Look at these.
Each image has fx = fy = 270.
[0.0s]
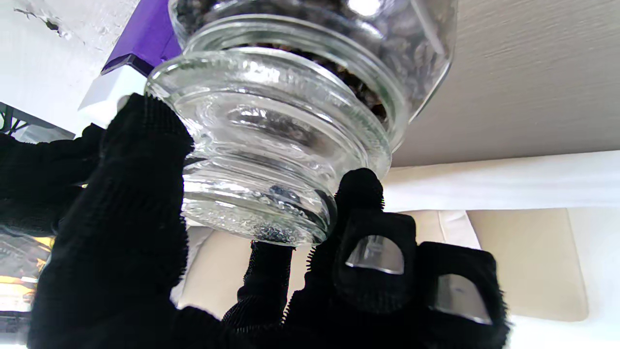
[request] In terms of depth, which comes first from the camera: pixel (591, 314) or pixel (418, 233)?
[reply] Pixel (591, 314).
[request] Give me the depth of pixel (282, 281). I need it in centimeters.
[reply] 12.5 cm.
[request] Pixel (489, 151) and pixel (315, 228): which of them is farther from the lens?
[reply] Pixel (489, 151).
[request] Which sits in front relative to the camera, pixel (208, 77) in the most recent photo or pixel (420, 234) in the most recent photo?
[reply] Pixel (208, 77) in the most recent photo.
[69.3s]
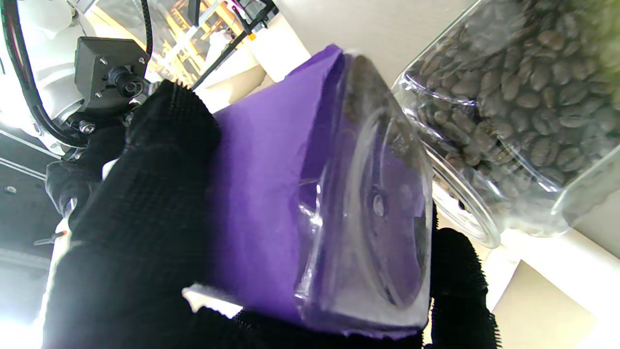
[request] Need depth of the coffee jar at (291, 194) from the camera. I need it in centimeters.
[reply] 5.7 cm.
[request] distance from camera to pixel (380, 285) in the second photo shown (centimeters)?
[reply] 6.8 cm.
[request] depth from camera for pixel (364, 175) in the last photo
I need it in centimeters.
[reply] 6.6 cm.
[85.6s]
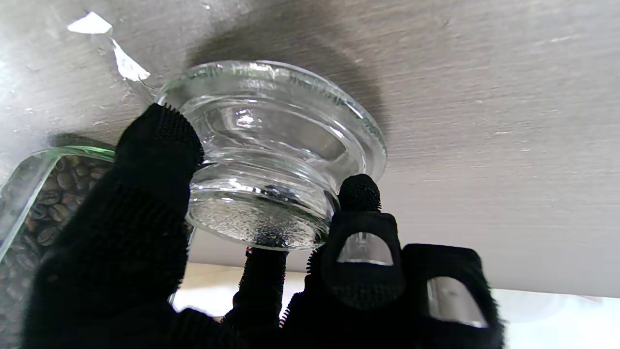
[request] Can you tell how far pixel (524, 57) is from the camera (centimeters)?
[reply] 7.8 cm.
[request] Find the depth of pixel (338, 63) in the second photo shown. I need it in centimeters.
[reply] 6.2 cm.
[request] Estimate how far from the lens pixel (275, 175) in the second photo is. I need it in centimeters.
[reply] 6.0 cm.
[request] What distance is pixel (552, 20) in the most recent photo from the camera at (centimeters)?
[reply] 6.8 cm.
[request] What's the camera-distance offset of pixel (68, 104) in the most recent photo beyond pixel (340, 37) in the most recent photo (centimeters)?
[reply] 5.4 cm.
